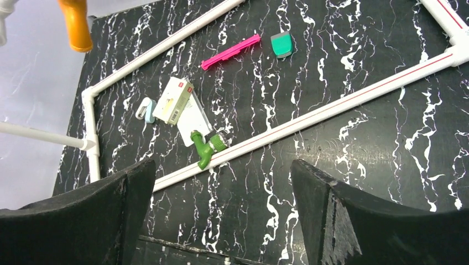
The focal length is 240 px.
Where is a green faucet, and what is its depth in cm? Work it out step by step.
Pixel: (215, 146)
Opposite edges: (196, 150), (226, 142)
Apparent size = sqrt((226 - 196)**2 + (150 - 142)**2) = 31 px
Actual size ~ 7.0 cm
Distance = focal length * actual size / apparent size = 240 * 7.0 / 31 = 54.2 cm
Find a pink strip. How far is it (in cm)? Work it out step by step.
Pixel: (233, 51)
Opposite edges: (201, 67), (259, 37)
Apparent size = sqrt((259 - 201)**2 + (67 - 37)**2) = 65 px
Actual size ~ 16.0 cm
Distance = focal length * actual size / apparent size = 240 * 16.0 / 65 = 59.1 cm
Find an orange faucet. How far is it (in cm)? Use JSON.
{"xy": [78, 11], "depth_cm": 22.4}
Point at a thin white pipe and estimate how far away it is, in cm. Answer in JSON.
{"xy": [440, 62], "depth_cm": 40.3}
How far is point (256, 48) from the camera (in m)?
0.576
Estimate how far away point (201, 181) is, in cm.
55.7
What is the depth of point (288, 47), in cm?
52.4
